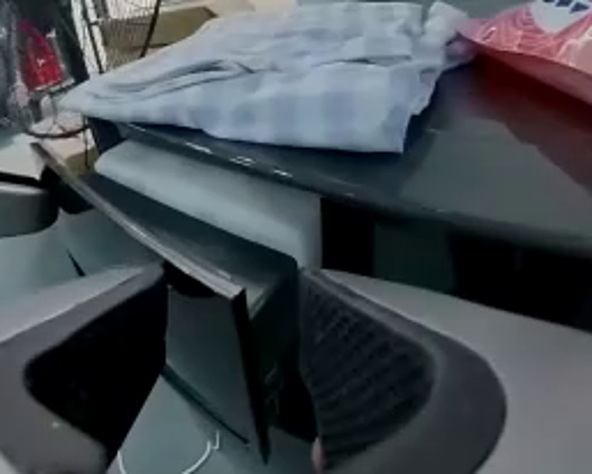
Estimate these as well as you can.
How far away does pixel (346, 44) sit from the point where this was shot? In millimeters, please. 159
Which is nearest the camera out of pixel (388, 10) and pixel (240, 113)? pixel (240, 113)
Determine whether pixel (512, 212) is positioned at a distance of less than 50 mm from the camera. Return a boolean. false
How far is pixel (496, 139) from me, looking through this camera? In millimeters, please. 134
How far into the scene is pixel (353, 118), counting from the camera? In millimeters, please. 123
